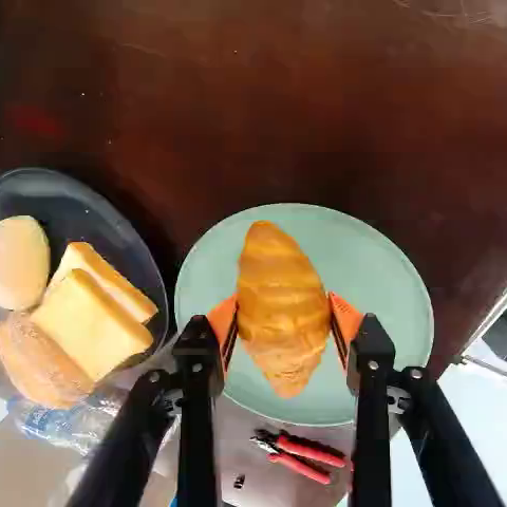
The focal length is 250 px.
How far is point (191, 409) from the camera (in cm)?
10.5
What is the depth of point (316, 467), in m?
0.337
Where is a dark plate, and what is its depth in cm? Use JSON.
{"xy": [132, 238], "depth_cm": 25.4}
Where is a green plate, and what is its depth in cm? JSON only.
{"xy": [386, 280], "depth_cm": 22.0}
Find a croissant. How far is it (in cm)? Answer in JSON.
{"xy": [282, 306], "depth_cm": 15.2}
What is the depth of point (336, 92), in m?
0.186
